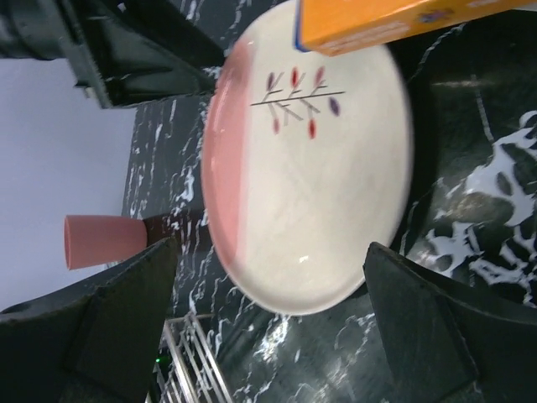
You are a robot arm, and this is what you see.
Suppose the image is mirrored so that its left and right trade places. Is the pink cup at column 105, row 240 then on the left or right side?
Answer:
right
Which vertical edge of the picture, right or left, is nearest to the pink cup at column 105, row 240?
Answer:
left
